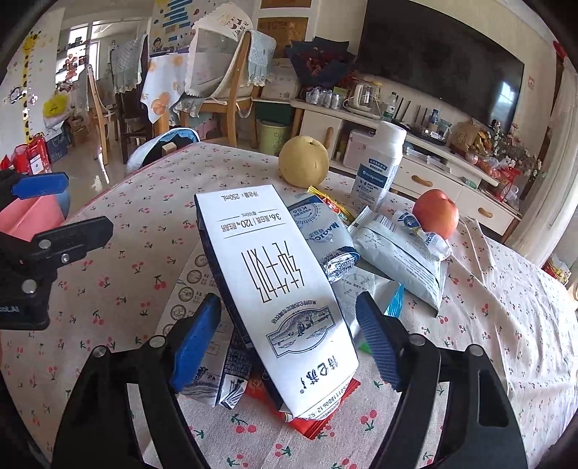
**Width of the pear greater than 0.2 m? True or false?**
False

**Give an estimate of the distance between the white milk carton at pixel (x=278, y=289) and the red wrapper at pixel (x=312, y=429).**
0.102 m

